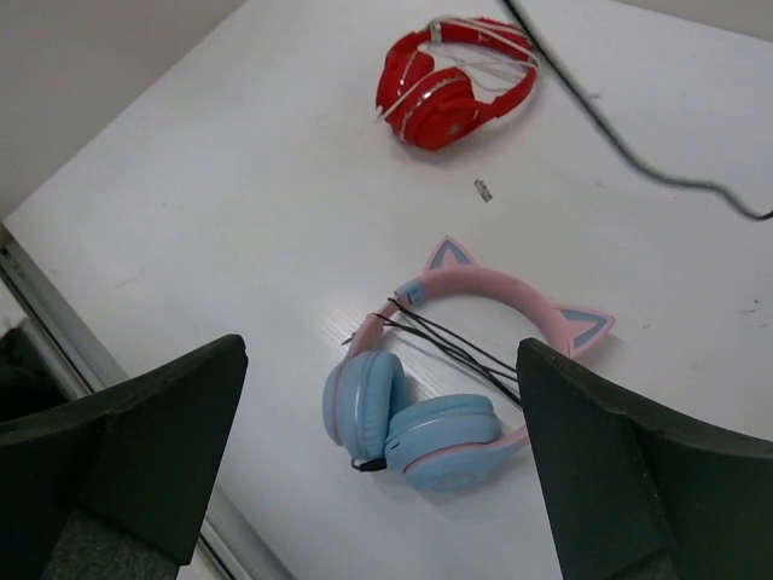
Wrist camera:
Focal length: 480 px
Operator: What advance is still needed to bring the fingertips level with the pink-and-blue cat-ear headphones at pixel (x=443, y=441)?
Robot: 4.7 cm
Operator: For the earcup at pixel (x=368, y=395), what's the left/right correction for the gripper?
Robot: left 1.6 cm
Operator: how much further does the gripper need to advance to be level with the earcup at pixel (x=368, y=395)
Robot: 8.3 cm
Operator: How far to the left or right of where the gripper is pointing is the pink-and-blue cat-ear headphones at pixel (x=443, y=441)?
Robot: right 3.7 cm
